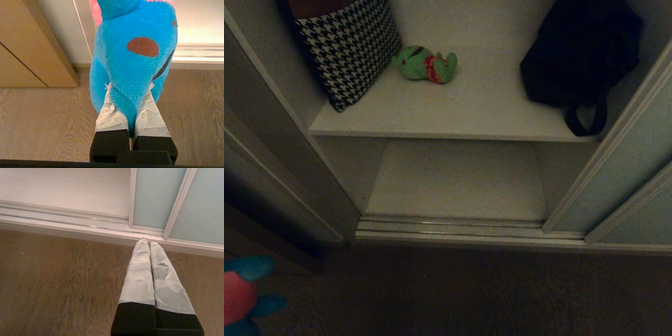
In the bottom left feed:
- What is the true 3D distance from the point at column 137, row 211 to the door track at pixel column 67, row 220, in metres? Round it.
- about 0.32 m
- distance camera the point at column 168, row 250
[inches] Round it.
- about 30 in
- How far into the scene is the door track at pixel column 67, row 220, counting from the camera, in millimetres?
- about 788 mm
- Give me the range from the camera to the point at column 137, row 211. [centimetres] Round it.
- about 65 cm
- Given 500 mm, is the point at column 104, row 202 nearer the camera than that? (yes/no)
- no
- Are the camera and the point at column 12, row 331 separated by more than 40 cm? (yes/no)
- yes
